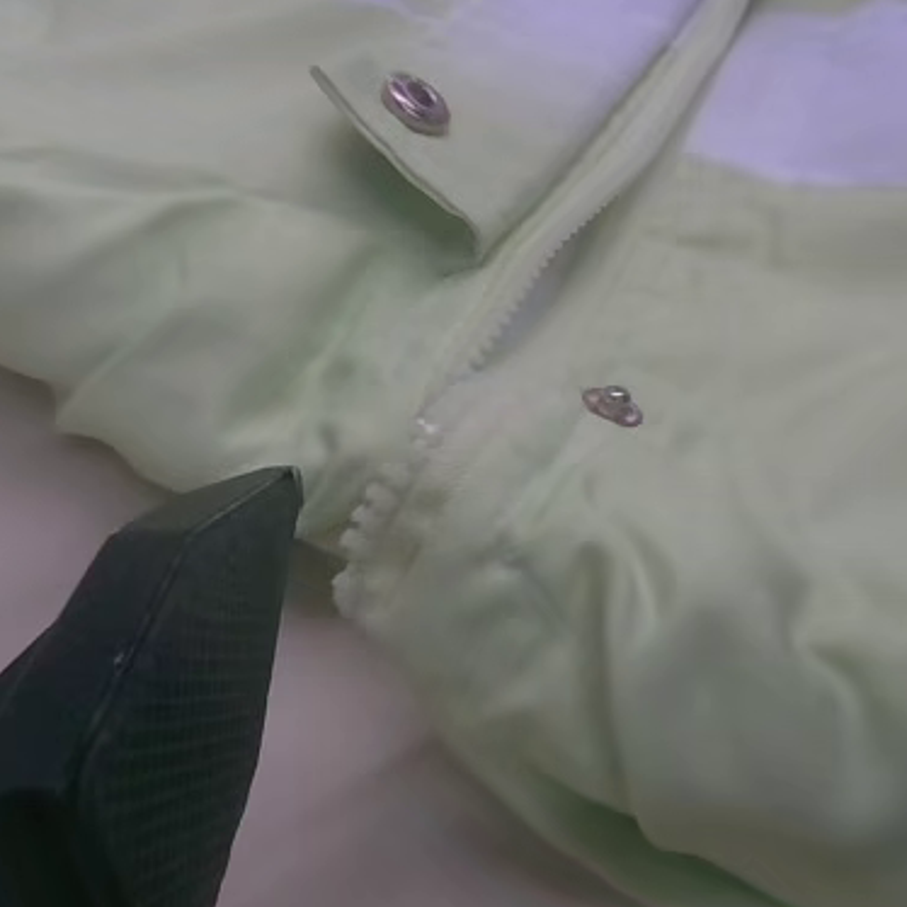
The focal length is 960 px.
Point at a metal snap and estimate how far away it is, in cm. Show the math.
Position in the image: (415, 100)
Opposite edges: (386, 78), (447, 130)
Size in pixels = √((447 − 386)² + (130 − 78)²) = 80 px
Physical size ≈ 1.4 cm
Distance = focal length × physical size / size in pixels = 960 × 1.4 / 80 = 16.8 cm
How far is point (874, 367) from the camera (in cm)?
15.3
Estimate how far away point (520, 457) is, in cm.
13.2
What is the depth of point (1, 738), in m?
0.059
